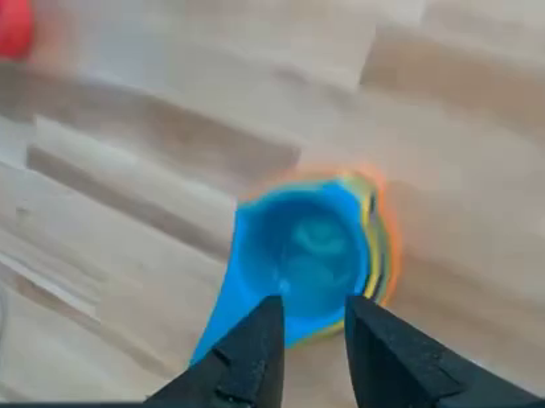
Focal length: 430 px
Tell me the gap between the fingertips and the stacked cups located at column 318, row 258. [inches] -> 4.1 inches.
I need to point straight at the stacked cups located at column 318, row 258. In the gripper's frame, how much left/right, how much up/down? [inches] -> Right 0.3 inches / down 1.1 inches.
